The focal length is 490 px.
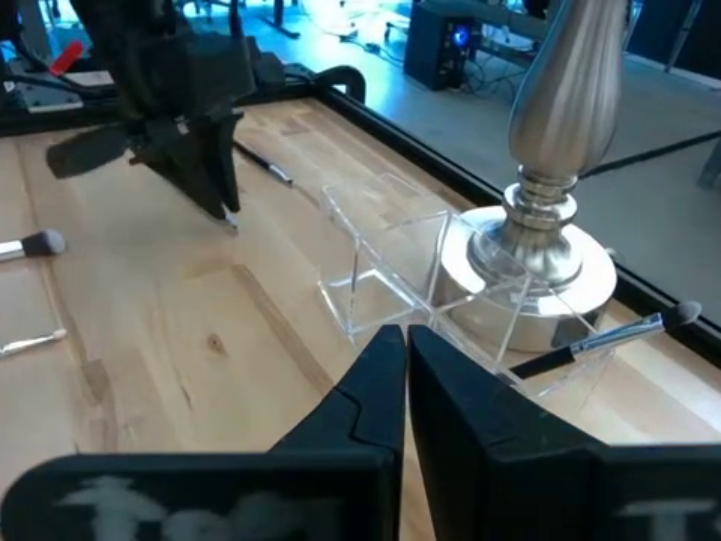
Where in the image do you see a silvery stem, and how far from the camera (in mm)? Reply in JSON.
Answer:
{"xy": [565, 105], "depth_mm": 262}

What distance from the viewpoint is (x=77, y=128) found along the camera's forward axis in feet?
1.72

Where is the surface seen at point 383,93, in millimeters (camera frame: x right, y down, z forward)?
(150, -1135, 3118)

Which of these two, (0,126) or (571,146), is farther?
(0,126)

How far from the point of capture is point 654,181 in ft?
8.24

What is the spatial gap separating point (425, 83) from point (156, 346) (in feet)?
11.01

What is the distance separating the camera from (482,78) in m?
3.38

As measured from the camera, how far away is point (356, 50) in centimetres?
377.5

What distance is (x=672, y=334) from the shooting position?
0.34m

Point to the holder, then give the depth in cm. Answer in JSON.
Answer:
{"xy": [407, 284], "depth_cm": 36.6}

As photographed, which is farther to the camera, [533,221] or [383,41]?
[383,41]

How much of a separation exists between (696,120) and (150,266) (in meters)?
4.00

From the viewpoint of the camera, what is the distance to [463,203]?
1.533 feet

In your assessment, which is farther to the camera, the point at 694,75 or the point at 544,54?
the point at 694,75

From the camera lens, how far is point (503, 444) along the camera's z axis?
0.06m

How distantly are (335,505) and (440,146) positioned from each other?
264.6 centimetres

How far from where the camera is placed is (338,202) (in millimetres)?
452

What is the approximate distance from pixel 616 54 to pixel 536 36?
122.27 inches

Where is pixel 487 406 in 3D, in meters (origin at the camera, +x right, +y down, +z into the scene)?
(0.018, 0.019, 0.068)
